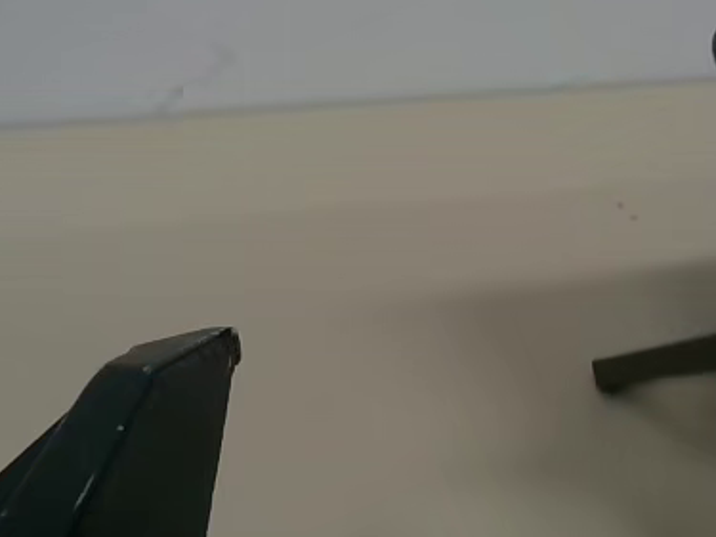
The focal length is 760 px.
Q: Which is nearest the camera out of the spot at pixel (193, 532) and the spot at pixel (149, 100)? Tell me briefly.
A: The spot at pixel (193, 532) is nearer the lens.
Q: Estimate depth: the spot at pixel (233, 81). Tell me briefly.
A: About 17.4 inches from the camera.
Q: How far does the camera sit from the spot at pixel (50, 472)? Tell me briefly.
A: Roughly 2.6 inches.
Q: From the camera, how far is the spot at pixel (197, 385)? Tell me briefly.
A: 3.5 inches, roughly.
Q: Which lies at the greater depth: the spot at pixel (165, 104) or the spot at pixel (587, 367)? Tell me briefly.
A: Looks like the spot at pixel (165, 104).
